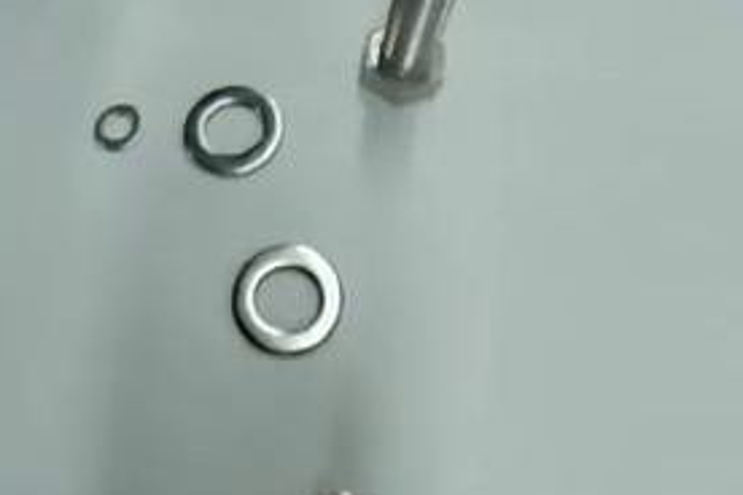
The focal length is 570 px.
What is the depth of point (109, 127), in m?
0.193
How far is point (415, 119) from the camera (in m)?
0.201
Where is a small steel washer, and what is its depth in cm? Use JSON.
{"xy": [297, 256], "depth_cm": 18.8}
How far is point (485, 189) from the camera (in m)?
0.199
